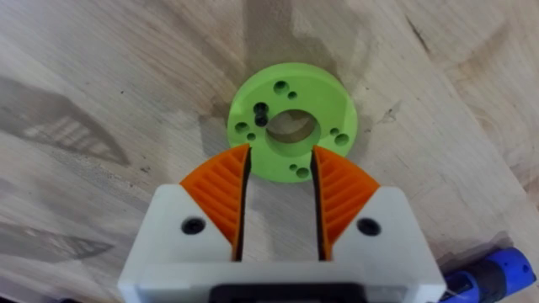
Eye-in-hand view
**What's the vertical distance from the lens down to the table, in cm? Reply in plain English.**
The camera is at 20.0 centimetres.

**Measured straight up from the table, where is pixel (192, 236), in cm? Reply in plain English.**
Its height is 13.6 centimetres.

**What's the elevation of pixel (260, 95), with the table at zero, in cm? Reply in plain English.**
It's 2.0 centimetres up.

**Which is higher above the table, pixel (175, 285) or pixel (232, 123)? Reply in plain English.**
Pixel (175, 285) is higher.

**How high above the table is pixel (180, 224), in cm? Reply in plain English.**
Its height is 13.2 centimetres.

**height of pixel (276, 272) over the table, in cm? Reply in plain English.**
Its height is 15.1 centimetres.

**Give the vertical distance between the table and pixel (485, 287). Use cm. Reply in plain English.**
Its height is 3.2 centimetres.

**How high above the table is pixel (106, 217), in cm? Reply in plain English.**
It's 0.0 centimetres up.

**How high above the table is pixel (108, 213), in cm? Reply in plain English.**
Its height is 0.0 centimetres.

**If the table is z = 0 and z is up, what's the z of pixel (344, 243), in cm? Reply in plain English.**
It's 14.1 centimetres up.

